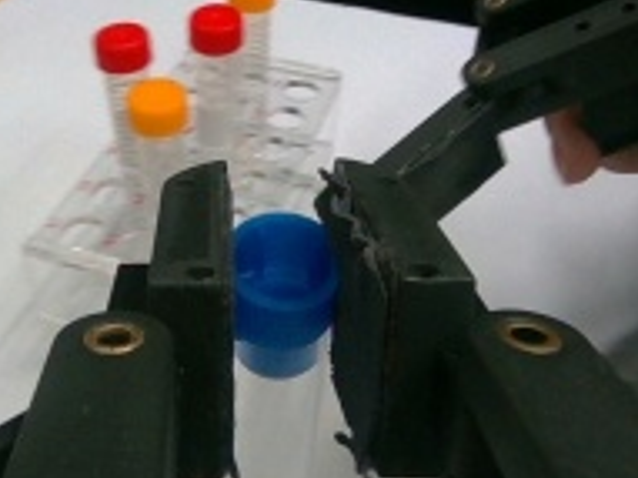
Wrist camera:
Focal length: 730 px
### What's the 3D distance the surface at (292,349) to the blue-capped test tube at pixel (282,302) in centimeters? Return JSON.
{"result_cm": 0.7}

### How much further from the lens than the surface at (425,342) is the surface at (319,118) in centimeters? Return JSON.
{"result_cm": 24.4}

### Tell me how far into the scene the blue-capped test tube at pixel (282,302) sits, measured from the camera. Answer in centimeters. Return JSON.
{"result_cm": 9.3}

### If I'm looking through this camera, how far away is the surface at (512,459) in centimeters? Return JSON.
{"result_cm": 6.4}

